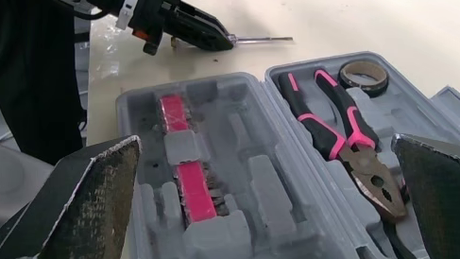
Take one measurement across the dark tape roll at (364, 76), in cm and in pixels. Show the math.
Physical size: about 4.3 cm
Opposite edges: (340, 68), (387, 84)
Size in the image = sqrt((387 - 340)^2 + (84 - 68)^2) = 50 px
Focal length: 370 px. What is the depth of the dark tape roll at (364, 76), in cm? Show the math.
Distance = focal length * physical size / size in the image = 370 * 4.3 / 50 = 31.8 cm
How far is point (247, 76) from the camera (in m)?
0.314
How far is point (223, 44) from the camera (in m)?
0.388
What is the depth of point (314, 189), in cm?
23.1
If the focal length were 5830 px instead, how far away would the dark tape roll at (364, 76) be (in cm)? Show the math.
Distance = focal length * physical size / size in the image = 5830 * 4.3 / 50 = 501.4 cm
